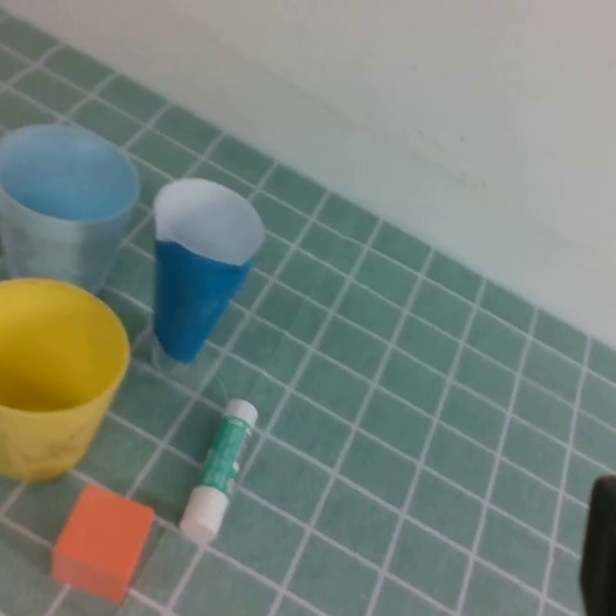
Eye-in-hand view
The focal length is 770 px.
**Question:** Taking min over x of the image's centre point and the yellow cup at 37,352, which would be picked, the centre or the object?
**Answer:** The object.

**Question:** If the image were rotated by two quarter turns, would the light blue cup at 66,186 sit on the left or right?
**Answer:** Right.

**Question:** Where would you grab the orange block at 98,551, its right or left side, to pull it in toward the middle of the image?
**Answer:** Right.

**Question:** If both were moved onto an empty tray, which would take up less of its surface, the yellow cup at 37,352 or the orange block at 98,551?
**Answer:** The orange block.

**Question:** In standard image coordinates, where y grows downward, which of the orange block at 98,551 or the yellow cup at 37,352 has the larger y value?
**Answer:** The orange block.

